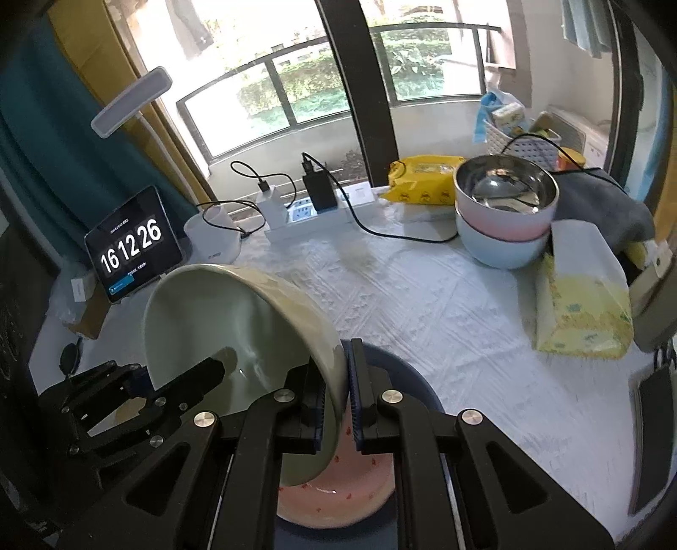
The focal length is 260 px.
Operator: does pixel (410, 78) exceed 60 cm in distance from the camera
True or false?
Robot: true
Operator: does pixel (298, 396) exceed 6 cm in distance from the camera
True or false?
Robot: true
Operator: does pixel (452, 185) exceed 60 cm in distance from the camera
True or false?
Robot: false
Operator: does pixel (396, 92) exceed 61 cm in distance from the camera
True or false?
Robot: true
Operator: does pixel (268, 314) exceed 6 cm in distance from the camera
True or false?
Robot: true
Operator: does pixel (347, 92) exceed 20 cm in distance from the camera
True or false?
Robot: true
